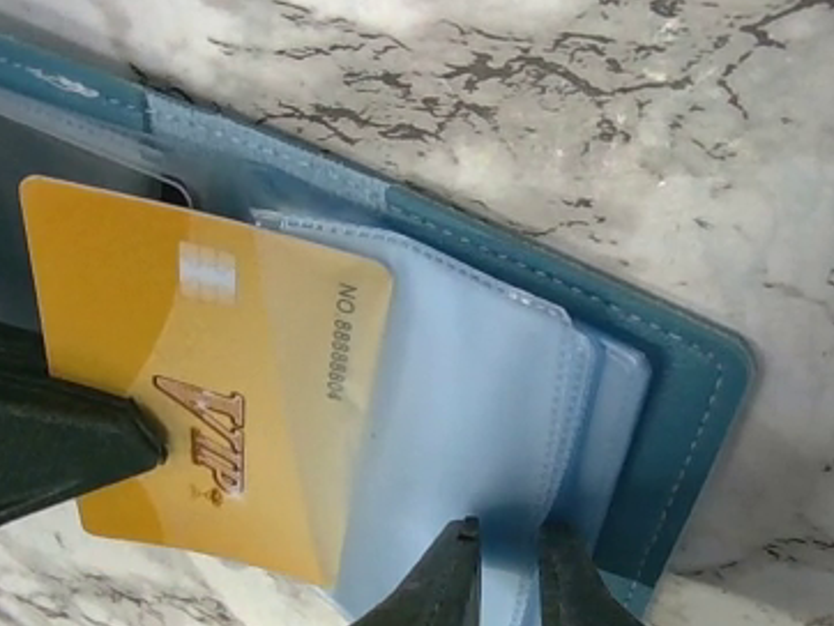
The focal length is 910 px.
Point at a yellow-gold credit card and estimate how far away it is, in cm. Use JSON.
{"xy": [233, 327], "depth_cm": 14.4}
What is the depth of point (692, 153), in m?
0.109
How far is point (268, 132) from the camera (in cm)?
13.9
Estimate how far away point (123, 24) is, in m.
0.141
